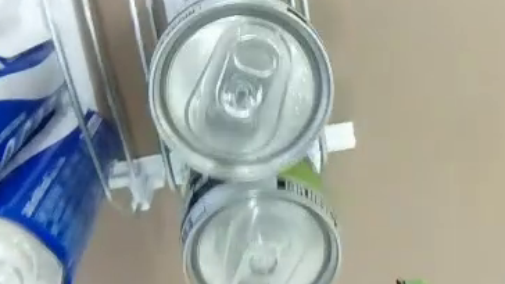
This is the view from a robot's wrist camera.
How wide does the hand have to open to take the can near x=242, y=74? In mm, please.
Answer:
55 millimeters
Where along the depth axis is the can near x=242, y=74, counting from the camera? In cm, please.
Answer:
14.2 centimeters
